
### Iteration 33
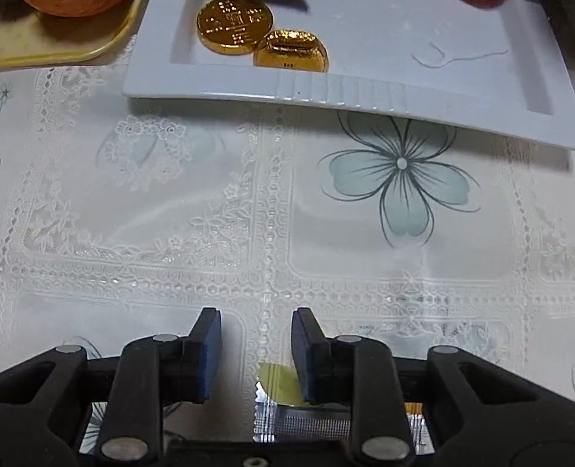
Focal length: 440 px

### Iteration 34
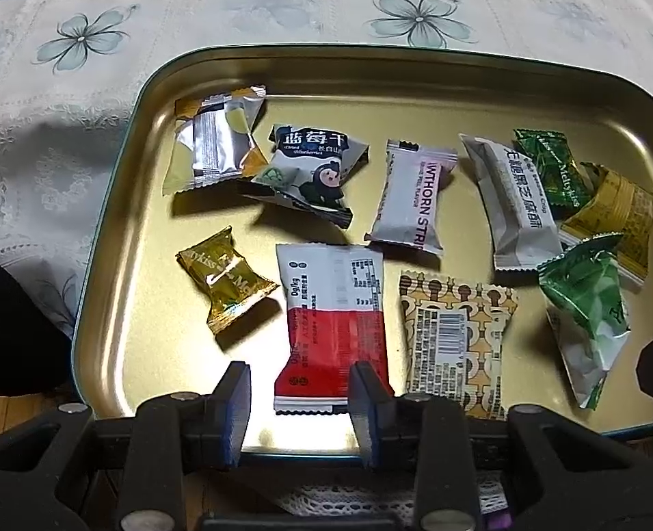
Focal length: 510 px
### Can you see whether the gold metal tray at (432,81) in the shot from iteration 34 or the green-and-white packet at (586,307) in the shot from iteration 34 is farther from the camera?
the gold metal tray

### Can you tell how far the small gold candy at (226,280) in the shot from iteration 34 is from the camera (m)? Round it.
0.21m

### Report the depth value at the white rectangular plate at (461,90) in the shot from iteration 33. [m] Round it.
0.22m

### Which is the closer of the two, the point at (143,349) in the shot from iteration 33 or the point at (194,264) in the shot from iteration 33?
the point at (143,349) in the shot from iteration 33

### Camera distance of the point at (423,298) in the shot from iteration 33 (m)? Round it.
0.19m

